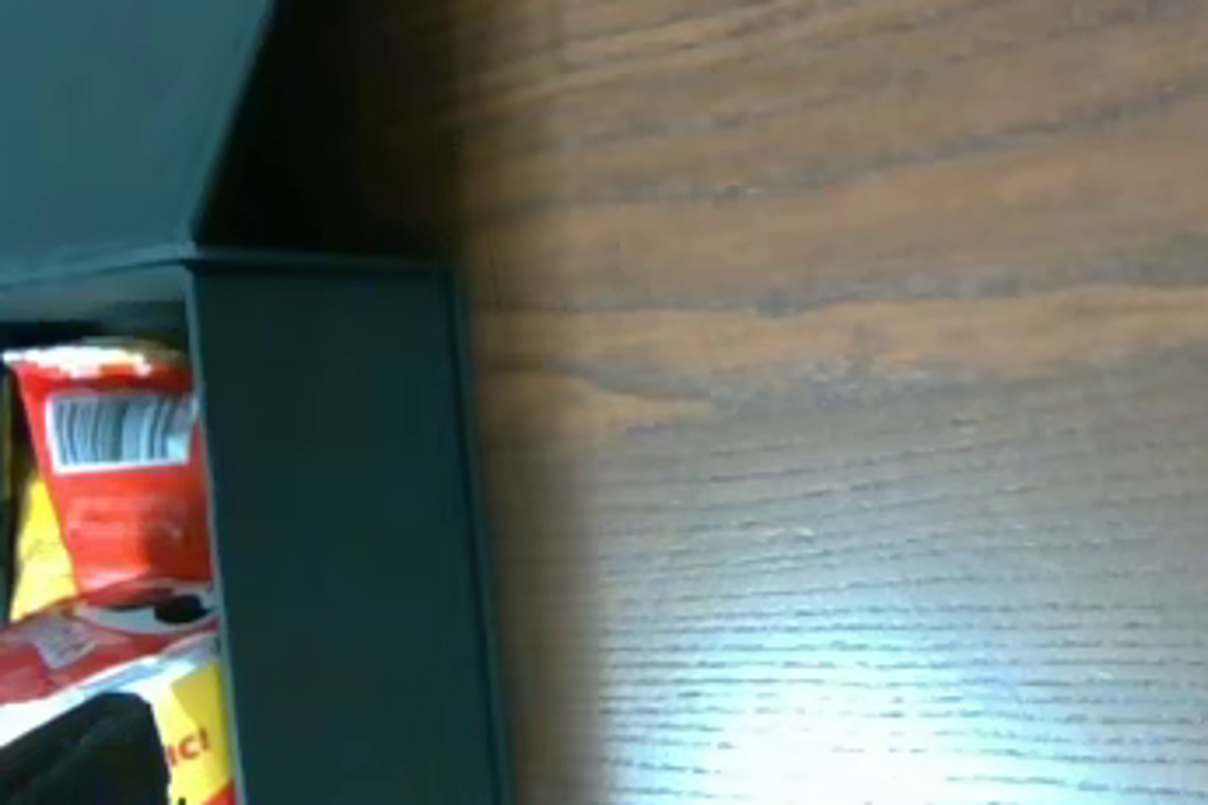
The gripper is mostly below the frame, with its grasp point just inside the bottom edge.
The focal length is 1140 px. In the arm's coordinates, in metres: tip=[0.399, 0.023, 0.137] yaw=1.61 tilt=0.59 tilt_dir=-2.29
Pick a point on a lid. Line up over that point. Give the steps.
Lid: at (5, 127)
Spot straight below the gripper: (1025, 513)
Offset right in the picture: about -0.225 m
Offset up in the picture: about 0.084 m
Picture right, in the arm's axes = (cos(yaw), sin(yaw)) = (cos(1.61), sin(1.61)) = (-0.039, 0.999)
Picture up, in the arm's axes = (-sin(yaw), cos(yaw)) = (-0.999, -0.039)
Move = offset right * picture right + offset up * picture up = -0.225 * (-0.039, 0.999) + 0.084 * (-0.999, -0.039) = (-0.075, -0.228) m
Goal = tip + move = (0.399, 0.023) + (-0.075, -0.228) = (0.324, -0.205) m
Length of the move = sqrt((-0.075)^2 + (-0.228)^2) = 0.240 m
Already lined up (within 0.02 m)? 0.240 >= 0.02, so no
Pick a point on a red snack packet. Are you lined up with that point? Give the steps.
Red snack packet: at (106, 390)
Spot straight below the gripper: (1025, 513)
Offset right in the picture: about -0.215 m
Offset up in the picture: about 0.021 m
Picture right, in the arm's axes = (cos(yaw), sin(yaw)) = (cos(1.61), sin(1.61)) = (-0.039, 0.999)
Picture up, in the arm's axes = (-sin(yaw), cos(yaw)) = (-0.999, -0.039)
Move = offset right * picture right + offset up * picture up = -0.215 * (-0.039, 0.999) + 0.021 * (-0.999, -0.039) = (-0.013, -0.216) m
Goal = tip + move = (0.399, 0.023) + (-0.013, -0.216) = (0.386, -0.193) m
Length of the move = sqrt((-0.013)^2 + (-0.216)^2) = 0.216 m
Lined up (within 0.02 m)? 0.216 >= 0.02, so no
